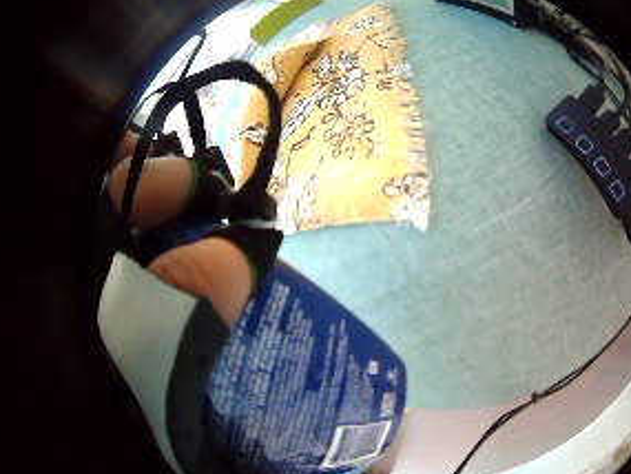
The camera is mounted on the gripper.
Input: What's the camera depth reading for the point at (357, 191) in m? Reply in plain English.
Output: The camera is 0.137 m from the point at (357, 191).
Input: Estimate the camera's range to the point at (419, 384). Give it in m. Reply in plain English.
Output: I'd estimate 0.115 m.
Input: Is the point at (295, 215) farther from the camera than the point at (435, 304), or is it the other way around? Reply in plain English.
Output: Looks like the point at (295, 215).
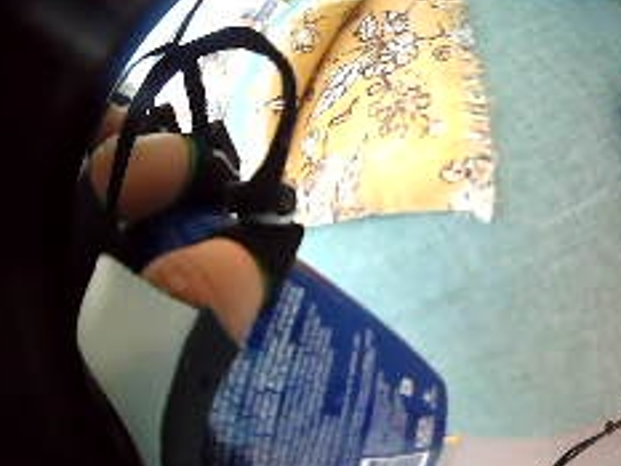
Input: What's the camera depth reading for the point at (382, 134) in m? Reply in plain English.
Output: The camera is 0.146 m from the point at (382, 134).
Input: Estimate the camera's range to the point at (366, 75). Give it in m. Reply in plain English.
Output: I'd estimate 0.155 m.
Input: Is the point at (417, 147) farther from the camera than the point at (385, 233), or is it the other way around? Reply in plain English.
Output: Looks like the point at (385, 233).
